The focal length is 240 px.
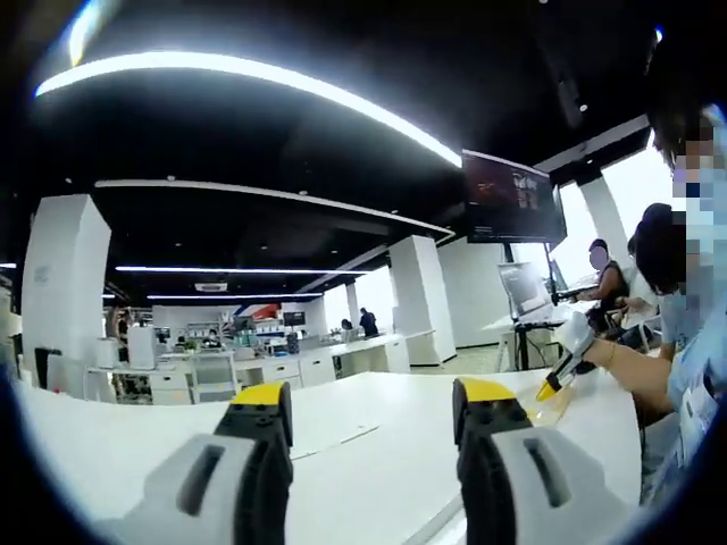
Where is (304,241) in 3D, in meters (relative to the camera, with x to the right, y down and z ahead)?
(-1.198, -0.568, 4.339)

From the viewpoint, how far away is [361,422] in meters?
0.543

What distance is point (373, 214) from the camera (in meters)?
3.704

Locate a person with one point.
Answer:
(682,329)

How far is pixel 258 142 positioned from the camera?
203.8cm

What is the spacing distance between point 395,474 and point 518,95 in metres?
3.131

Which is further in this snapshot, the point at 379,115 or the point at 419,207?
the point at 419,207

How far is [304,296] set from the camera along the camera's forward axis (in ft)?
18.963

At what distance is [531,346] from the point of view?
6.843 ft

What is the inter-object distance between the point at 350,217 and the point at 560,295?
3.287m

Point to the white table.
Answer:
(364, 454)

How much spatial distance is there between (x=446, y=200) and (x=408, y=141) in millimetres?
1782

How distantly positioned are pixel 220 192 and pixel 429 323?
400.8 cm

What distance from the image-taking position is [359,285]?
609.3cm

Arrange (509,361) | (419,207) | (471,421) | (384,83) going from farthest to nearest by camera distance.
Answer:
(419,207)
(509,361)
(384,83)
(471,421)

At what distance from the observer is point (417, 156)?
2.803m

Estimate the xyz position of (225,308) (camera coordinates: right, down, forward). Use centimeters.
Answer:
(-388.7, 98.8, 559.4)

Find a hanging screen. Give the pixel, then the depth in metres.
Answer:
[511, 199], 0.816 metres

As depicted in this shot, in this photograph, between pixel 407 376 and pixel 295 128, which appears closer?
pixel 407 376

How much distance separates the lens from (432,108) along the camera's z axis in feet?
6.512
